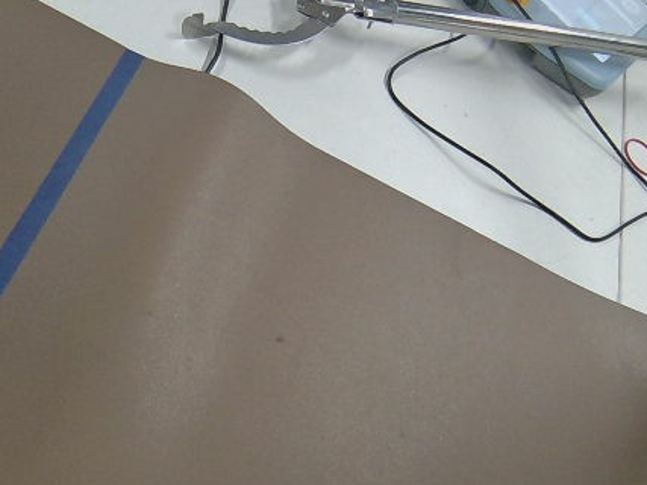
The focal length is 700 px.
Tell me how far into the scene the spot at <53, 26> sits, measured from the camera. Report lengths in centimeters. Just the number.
35.0
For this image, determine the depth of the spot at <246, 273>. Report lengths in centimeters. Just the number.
32.8
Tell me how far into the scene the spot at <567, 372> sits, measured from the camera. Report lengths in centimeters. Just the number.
38.5
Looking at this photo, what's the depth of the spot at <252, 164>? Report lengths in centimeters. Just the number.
36.1
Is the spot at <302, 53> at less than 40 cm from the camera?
No.
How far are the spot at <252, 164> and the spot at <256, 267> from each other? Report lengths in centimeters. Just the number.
5.9
